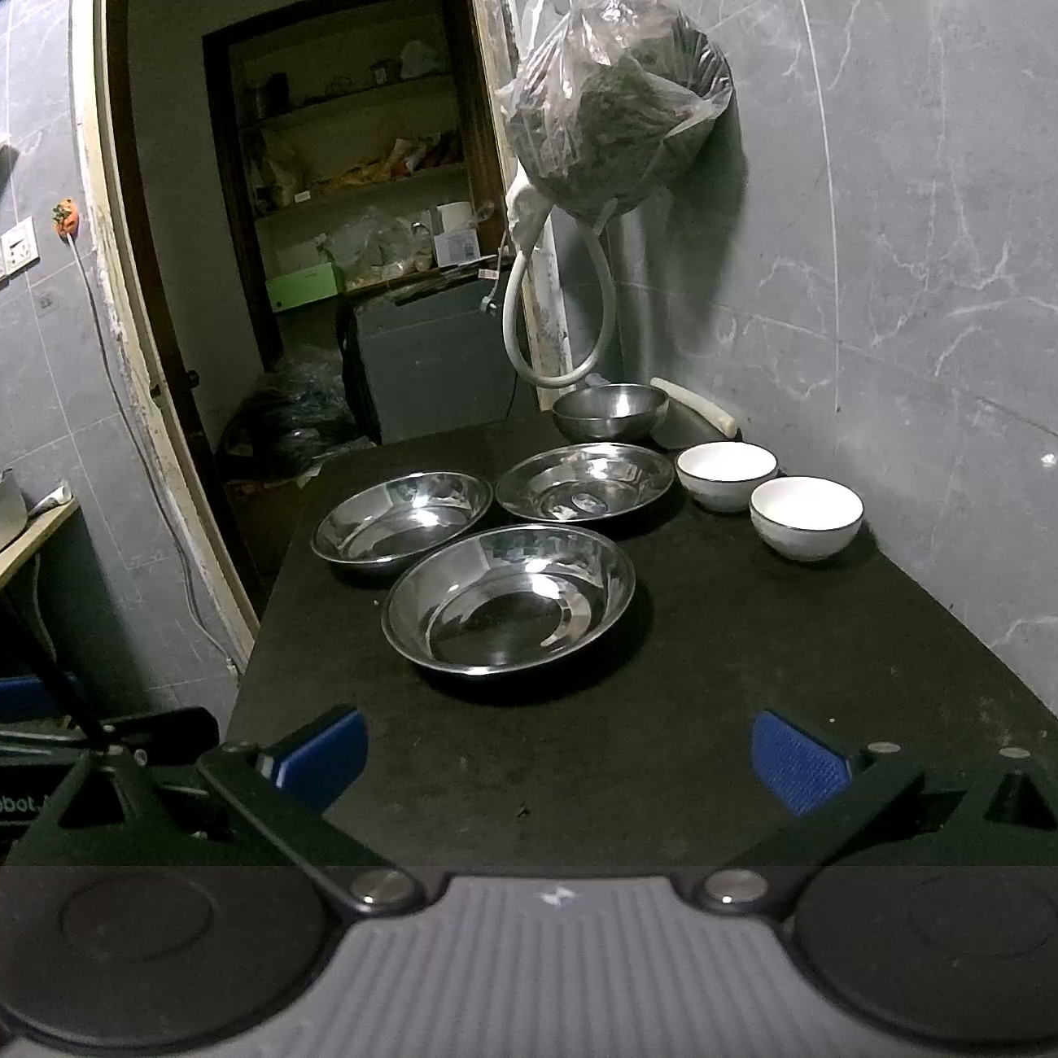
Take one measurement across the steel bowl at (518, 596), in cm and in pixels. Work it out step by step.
True span: about 16.7 cm
Edges: (384, 631), (633, 569)
Apparent span = sqrt((633 - 384)^2 + (631 - 569)^2) = 257 px
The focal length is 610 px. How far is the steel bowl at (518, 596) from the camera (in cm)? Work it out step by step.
Distance = focal length * true span / apparent span = 610 * 16.7 / 257 = 39.6 cm
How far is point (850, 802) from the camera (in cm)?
7.1
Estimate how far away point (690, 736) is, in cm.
31.0
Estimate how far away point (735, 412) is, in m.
0.644
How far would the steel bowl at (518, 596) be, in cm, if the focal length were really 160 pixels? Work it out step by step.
Distance = focal length * true span / apparent span = 160 * 16.7 / 257 = 10.4 cm
